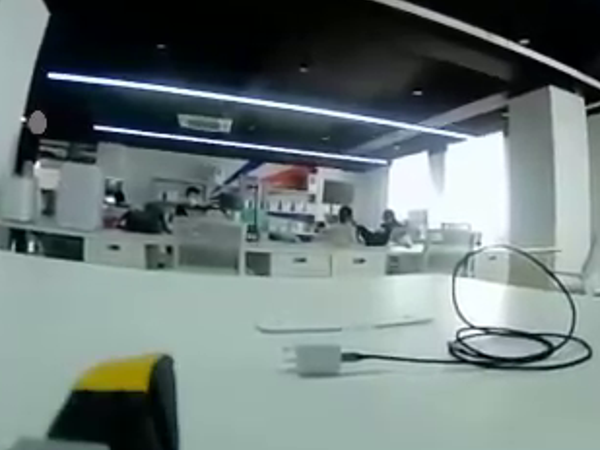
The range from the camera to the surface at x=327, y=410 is 0.35 meters.
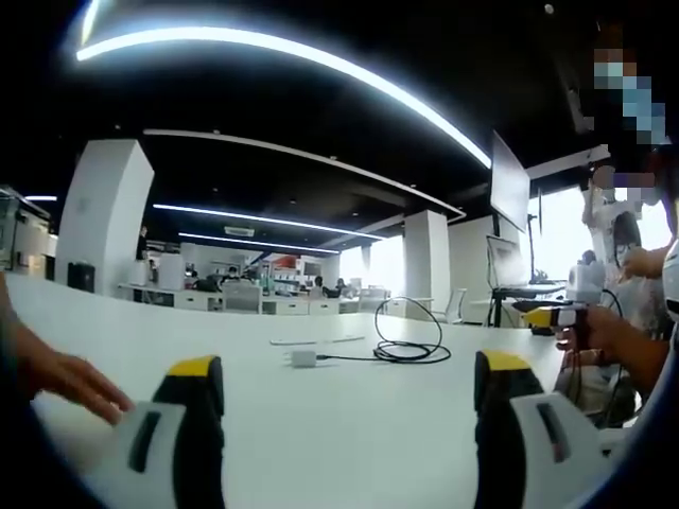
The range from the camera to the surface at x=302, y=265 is 6.71 meters.
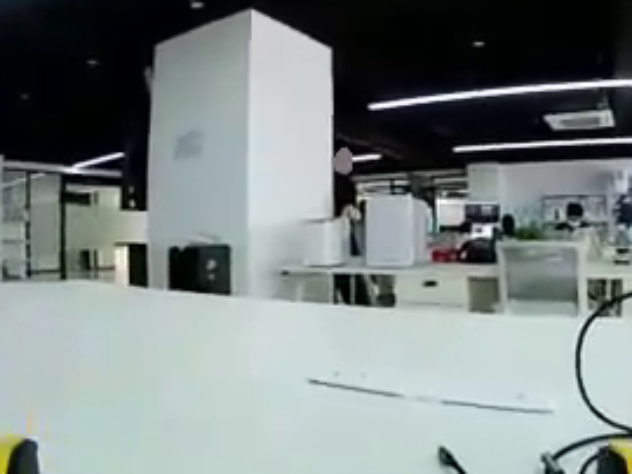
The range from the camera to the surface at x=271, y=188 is 3.46 meters.
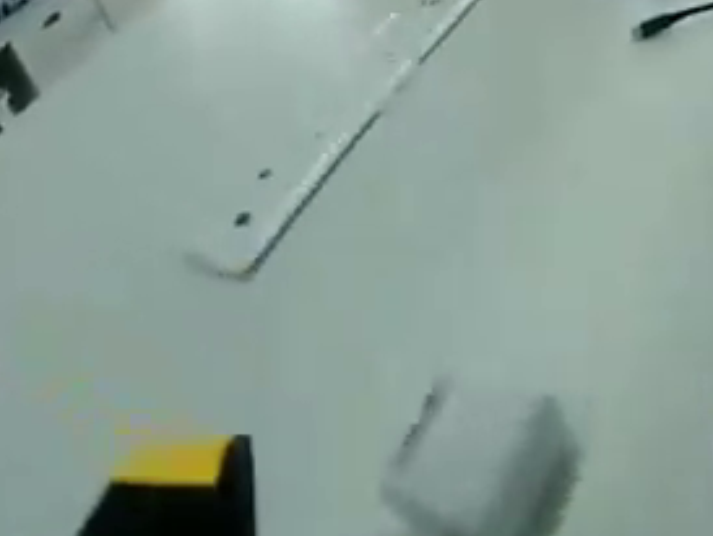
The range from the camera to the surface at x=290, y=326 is 0.24 meters.
